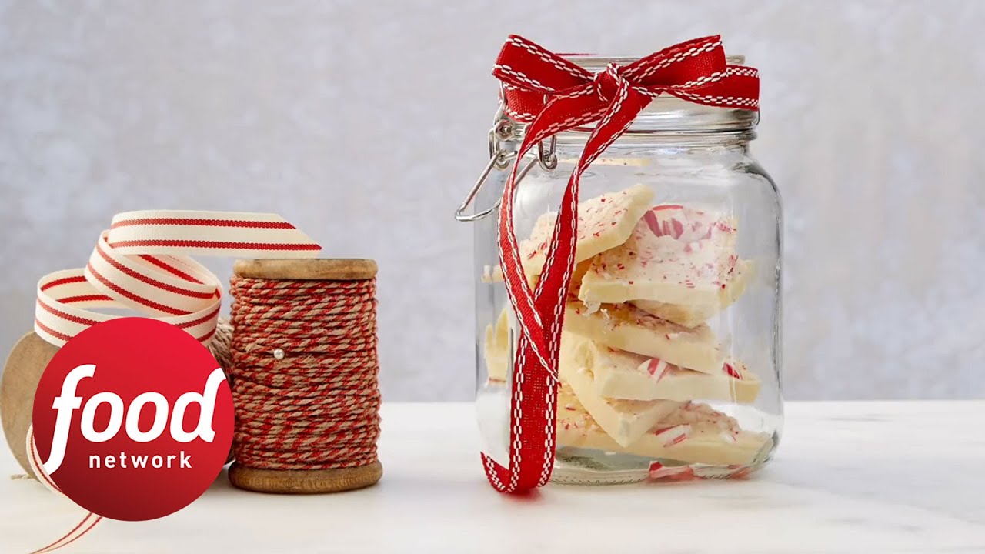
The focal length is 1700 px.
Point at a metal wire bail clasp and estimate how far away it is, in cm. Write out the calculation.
Position in the image: (503, 164)
Edges: (460, 220), (551, 137)
Apparent size = sqrt((551 - 460)^2 + (220 - 137)^2) = 123 px
Actual size: about 4.6 cm
Distance = focal length * actual size / apparent size = 1700 * 4.6 / 123 = 63.6 cm
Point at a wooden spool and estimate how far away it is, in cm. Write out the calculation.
Position in the image: (305, 476)
Edges: (305, 492), (306, 259)
Apparent size = sqrt((306 - 305)^2 + (492 - 259)^2) = 233 px
Actual size: about 8.3 cm
Distance = focal length * actual size / apparent size = 1700 * 8.3 / 233 = 60.6 cm
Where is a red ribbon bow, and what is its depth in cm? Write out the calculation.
Position in the image: (549, 115)
Edges: (491, 481), (621, 67)
Apparent size = sqrt((621 - 491)^2 + (481 - 67)^2) = 434 px
Actual size: about 15.4 cm
Distance = focal length * actual size / apparent size = 1700 * 15.4 / 434 = 60.3 cm
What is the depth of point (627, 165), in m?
0.628
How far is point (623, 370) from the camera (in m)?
0.594
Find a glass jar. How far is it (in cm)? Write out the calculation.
Position in the image: (644, 295)
Edges: (629, 59), (650, 476)
Apparent size = sqrt((650 - 629)^2 + (476 - 59)^2) = 418 px
Actual size: about 15.1 cm
Distance = focal length * actual size / apparent size = 1700 * 15.1 / 418 = 61.4 cm
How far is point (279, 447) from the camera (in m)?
0.603
